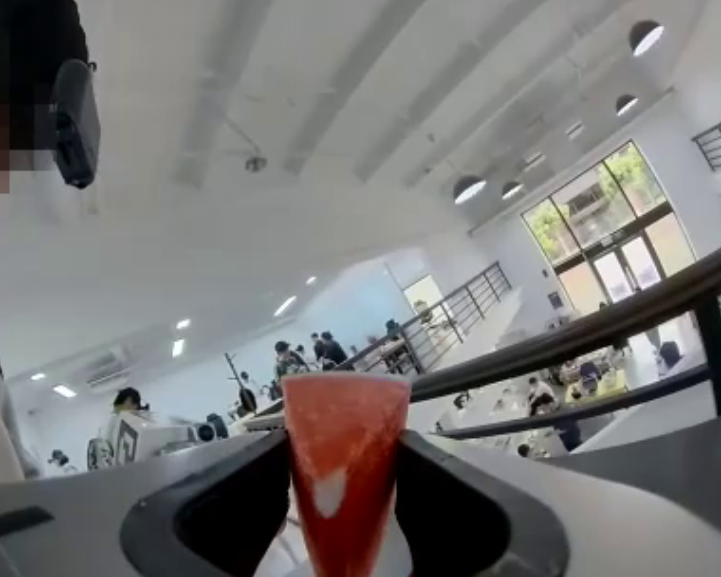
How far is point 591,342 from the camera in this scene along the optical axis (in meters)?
0.535

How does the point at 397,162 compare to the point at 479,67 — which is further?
the point at 397,162

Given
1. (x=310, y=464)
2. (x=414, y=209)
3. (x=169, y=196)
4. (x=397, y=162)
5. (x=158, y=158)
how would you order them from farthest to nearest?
1. (x=414, y=209)
2. (x=397, y=162)
3. (x=169, y=196)
4. (x=158, y=158)
5. (x=310, y=464)

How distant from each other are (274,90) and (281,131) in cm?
57.0

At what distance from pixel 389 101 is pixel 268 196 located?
6.491 ft

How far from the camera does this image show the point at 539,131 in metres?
4.979

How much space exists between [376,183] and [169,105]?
11.674ft

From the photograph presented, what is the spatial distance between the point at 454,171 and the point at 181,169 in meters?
4.922

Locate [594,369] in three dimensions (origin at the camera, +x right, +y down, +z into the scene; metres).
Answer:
(4.736, 1.564, 4.829)

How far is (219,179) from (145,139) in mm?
1027

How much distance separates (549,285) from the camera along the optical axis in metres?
6.256

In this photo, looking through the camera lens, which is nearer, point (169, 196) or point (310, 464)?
point (310, 464)

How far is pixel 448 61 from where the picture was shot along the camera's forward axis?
3073mm

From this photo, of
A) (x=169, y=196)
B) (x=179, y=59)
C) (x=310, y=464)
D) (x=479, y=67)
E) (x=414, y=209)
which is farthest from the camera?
(x=414, y=209)

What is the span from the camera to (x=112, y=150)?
183.6 cm

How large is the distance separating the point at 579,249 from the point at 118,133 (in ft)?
26.649

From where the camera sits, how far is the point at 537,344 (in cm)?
62.9

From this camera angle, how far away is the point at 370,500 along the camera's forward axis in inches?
3.25

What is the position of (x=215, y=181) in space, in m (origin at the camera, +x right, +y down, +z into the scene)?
(-1.634, -1.237, 2.966)

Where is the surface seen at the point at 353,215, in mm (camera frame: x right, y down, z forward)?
(-99, -1148, 4462)

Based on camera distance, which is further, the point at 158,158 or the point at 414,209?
the point at 414,209

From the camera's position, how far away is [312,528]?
8.1cm

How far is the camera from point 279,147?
10.559 ft
